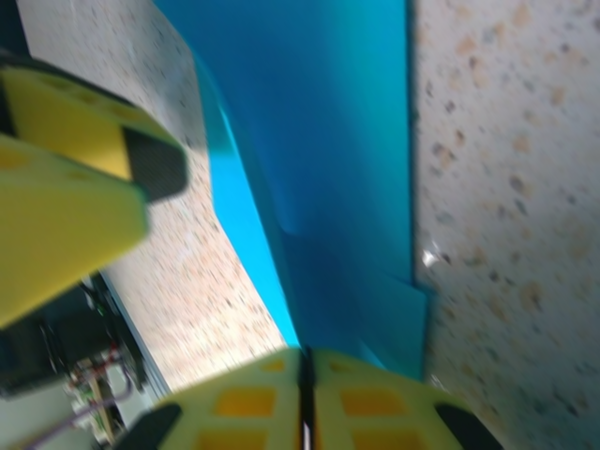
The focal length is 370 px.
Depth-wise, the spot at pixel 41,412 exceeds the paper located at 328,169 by 274.7 cm.
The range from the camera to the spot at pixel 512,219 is 6.2 cm.
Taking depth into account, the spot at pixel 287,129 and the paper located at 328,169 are 1.9 cm apart.
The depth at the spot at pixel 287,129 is 10.1 cm.
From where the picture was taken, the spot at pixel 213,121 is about 13.7 cm away.
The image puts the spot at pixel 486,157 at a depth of 6.3 cm.
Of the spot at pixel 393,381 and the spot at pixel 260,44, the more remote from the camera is the spot at pixel 260,44.
